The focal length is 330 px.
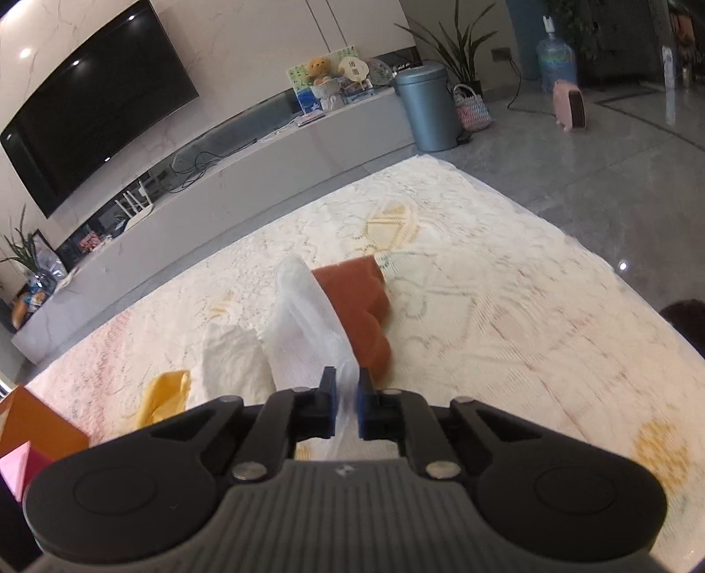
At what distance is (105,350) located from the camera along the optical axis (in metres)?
0.406

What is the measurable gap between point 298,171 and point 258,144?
0.248m

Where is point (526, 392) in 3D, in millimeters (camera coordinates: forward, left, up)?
(174, -108, -58)

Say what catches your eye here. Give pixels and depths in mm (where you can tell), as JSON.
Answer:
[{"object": "rust-brown cloth", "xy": [361, 303], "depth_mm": 232}, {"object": "tissue", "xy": [233, 359]}, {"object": "white mesh bag", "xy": [308, 334]}]

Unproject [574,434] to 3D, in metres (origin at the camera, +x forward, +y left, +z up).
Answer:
(0.142, -0.128, -0.078)

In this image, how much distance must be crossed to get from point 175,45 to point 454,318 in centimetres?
177.8

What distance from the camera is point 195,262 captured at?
1.456 metres

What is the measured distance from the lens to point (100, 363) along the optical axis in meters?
0.387

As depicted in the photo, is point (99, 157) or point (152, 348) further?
point (99, 157)

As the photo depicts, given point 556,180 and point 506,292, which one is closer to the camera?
point 506,292

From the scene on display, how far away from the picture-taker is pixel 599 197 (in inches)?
31.80

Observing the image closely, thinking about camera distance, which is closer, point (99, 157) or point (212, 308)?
point (212, 308)

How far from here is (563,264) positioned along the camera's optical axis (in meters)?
0.225

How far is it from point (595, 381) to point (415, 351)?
12.7cm

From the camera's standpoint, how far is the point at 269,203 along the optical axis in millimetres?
1531

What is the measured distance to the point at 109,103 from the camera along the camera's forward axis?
1.081m

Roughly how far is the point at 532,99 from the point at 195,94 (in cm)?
192.3

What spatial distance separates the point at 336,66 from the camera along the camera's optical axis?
1.351 m
